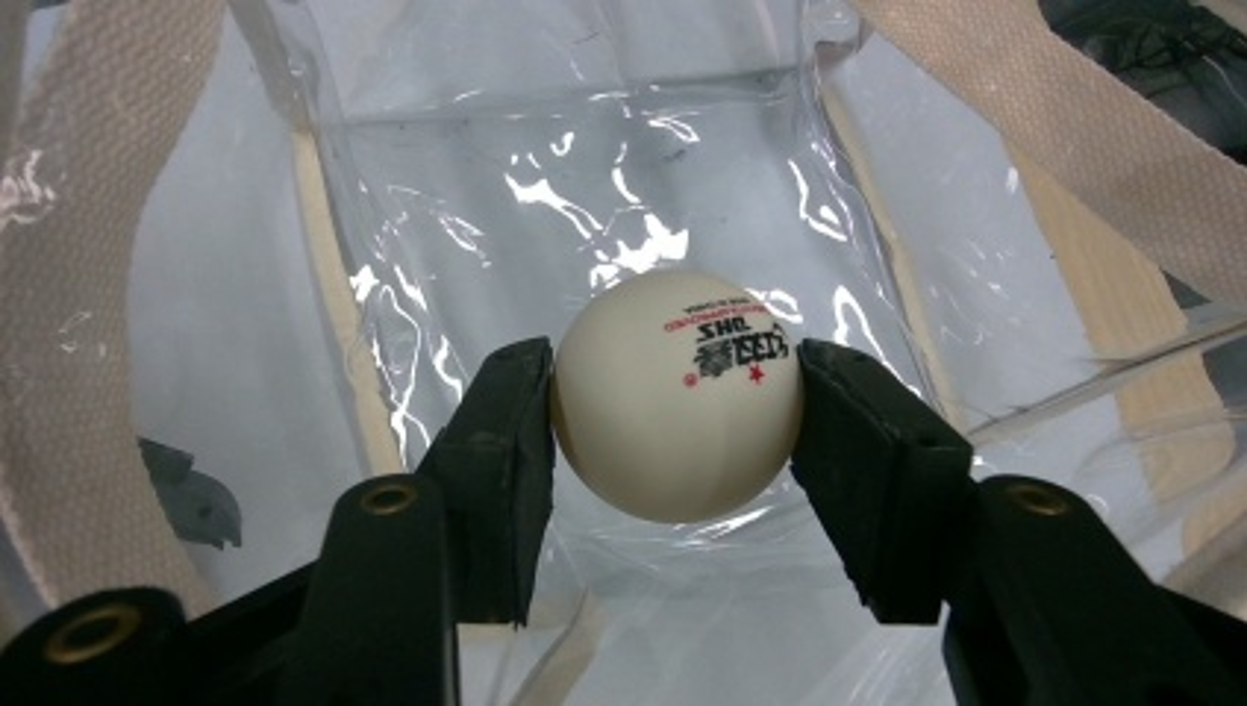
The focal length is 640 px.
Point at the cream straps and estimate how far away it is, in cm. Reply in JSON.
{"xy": [92, 266], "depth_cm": 9.9}
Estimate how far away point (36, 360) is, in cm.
8.9
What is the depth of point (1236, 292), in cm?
15.0
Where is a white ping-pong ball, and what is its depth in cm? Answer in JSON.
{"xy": [677, 398], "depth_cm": 8.1}
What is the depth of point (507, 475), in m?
0.070
